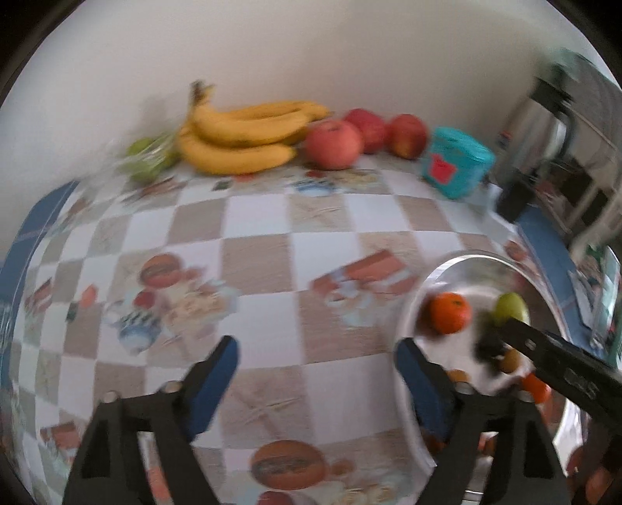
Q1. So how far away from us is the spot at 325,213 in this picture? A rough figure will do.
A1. 25 cm.

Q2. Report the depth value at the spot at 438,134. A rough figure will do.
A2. 25 cm.

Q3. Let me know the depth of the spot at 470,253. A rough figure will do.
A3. 20 cm.

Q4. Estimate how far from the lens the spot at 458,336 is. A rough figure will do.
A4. 19 cm.

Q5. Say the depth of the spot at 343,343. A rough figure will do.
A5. 18 cm.

